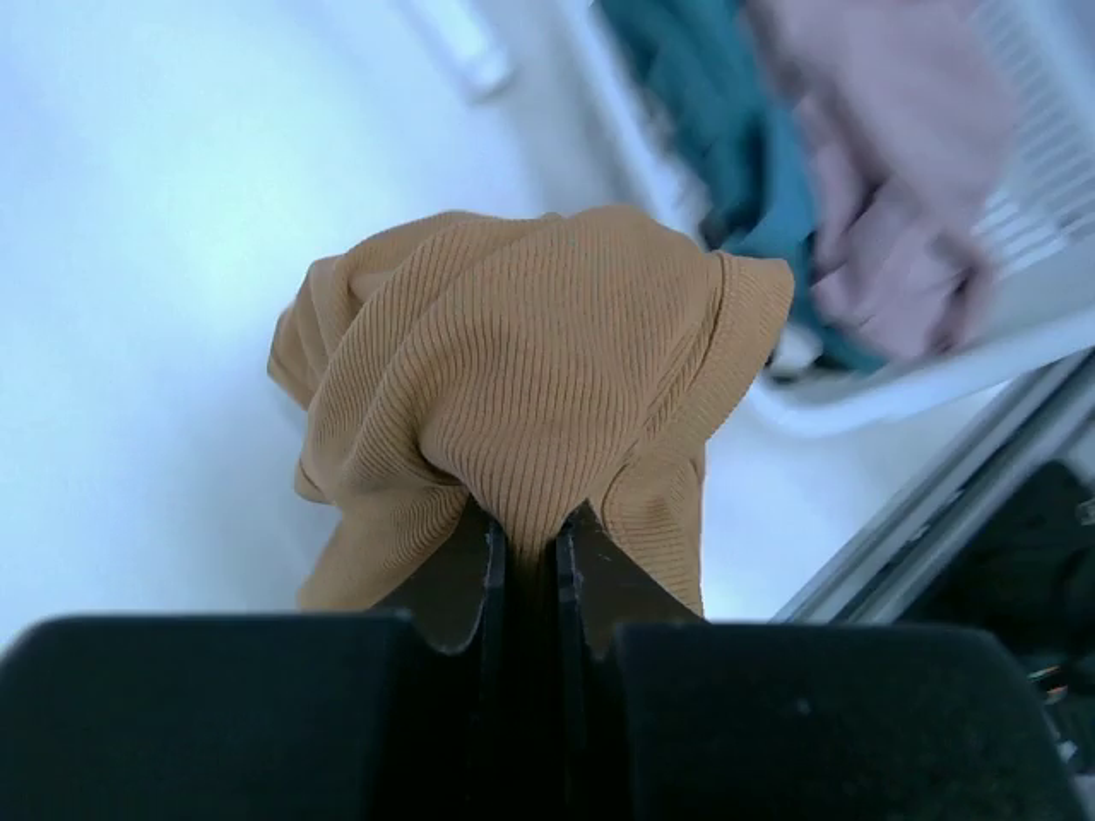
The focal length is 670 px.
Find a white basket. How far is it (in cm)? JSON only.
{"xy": [1035, 230], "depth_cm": 41.2}
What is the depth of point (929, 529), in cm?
38.9
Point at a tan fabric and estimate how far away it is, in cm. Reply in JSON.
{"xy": [534, 366], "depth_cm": 12.3}
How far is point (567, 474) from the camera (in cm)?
11.7
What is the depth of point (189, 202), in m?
0.362
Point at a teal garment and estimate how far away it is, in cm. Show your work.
Position in the image: (690, 55)
Edge pixels: (710, 199), (803, 152)
Apparent span = √((803 − 710)² + (199 − 152)²) = 104 px
Actual span ≈ 4.4 cm
Distance = focal length × actual span / apparent span = 670 × 4.4 / 104 = 28.3 cm
